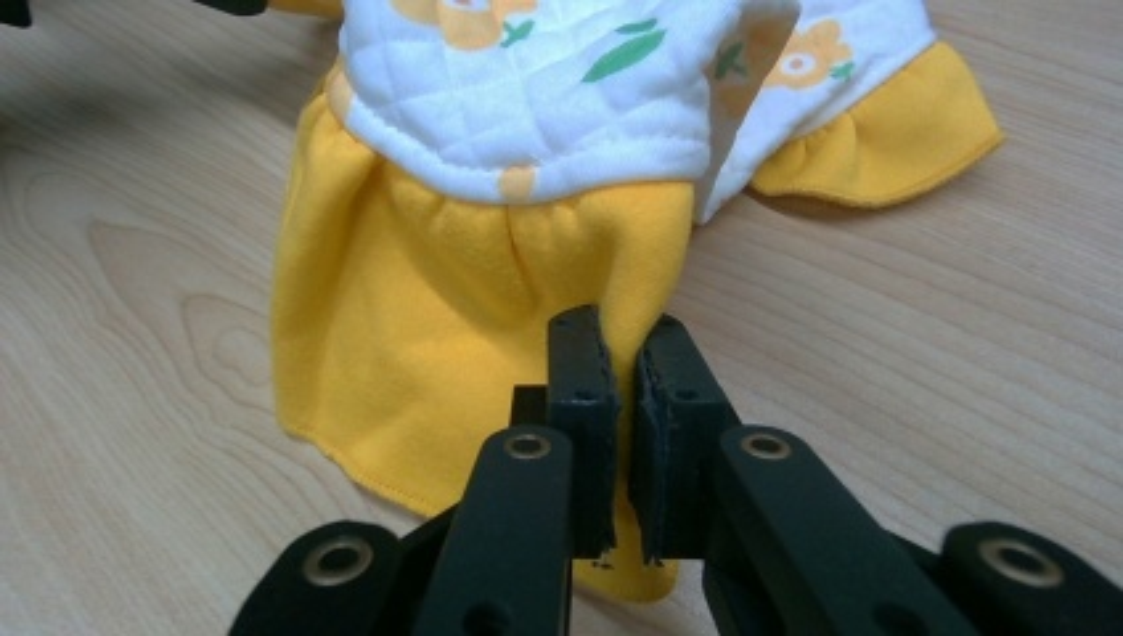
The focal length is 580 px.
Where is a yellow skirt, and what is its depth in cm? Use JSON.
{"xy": [427, 279], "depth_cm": 11.8}
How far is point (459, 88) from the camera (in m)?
0.102
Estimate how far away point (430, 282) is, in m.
0.118
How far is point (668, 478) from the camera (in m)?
0.076
